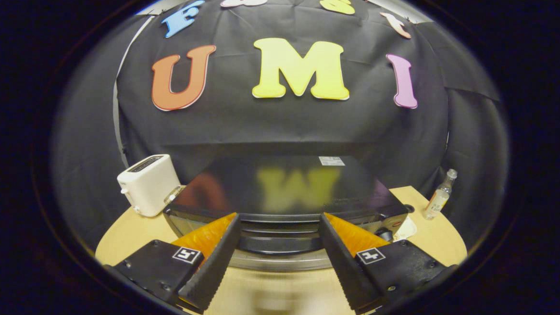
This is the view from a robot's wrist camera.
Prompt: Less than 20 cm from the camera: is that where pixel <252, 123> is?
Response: no

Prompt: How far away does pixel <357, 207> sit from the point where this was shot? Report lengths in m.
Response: 0.162 m

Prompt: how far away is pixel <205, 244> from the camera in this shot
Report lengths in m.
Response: 0.084 m

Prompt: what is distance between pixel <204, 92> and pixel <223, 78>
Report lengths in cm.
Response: 9.1 cm

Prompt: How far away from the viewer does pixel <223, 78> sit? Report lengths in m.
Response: 0.460 m

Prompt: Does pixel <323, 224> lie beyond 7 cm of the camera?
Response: yes

